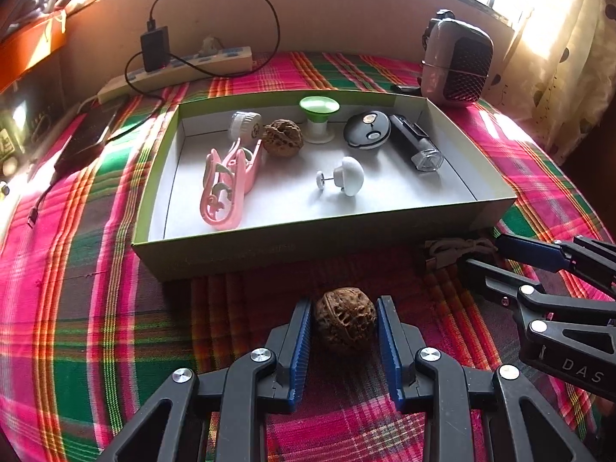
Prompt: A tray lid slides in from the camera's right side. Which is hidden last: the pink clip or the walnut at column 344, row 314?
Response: the pink clip

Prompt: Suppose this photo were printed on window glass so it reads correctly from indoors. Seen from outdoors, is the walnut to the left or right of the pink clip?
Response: left

